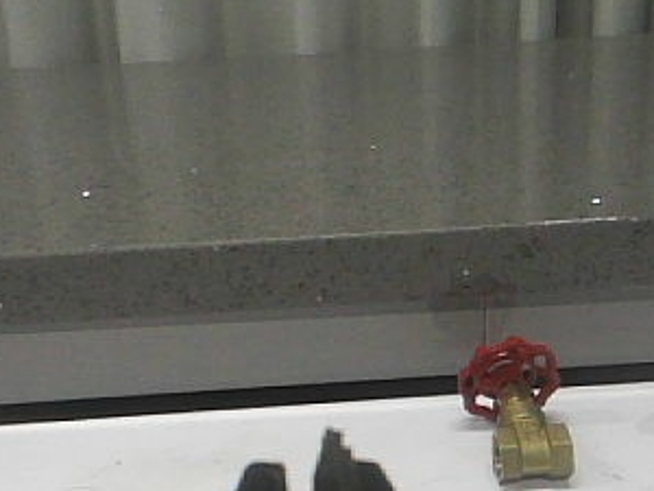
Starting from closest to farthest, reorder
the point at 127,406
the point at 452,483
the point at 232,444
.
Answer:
1. the point at 452,483
2. the point at 232,444
3. the point at 127,406

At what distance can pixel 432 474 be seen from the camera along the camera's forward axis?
50.3 cm

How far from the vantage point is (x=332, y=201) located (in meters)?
0.617

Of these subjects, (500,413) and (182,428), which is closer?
(500,413)

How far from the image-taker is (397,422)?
55.4cm

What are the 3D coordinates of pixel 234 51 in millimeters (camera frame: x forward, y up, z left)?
(1227, 220, 105)

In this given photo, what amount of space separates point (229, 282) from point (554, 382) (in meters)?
0.175

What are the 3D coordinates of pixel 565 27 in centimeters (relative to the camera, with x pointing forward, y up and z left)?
(122.4, 24.5, -26.9)

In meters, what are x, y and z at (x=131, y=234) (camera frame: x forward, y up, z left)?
(0.578, 0.006, 0.106)

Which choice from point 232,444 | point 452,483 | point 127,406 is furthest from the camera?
point 127,406

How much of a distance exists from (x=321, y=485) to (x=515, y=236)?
17.83 inches

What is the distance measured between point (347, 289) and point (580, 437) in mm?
141

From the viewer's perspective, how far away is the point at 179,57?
119.1 cm

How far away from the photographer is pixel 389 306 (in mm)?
570

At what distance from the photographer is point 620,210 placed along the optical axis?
0.566 metres

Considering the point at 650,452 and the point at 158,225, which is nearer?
the point at 650,452

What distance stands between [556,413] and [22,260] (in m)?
0.287

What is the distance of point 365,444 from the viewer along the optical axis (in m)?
0.534

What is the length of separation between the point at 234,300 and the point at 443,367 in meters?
0.121

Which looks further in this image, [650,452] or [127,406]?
[127,406]

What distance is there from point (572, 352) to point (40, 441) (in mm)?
288

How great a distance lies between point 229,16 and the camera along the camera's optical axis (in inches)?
47.81

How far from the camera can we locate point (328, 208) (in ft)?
1.978
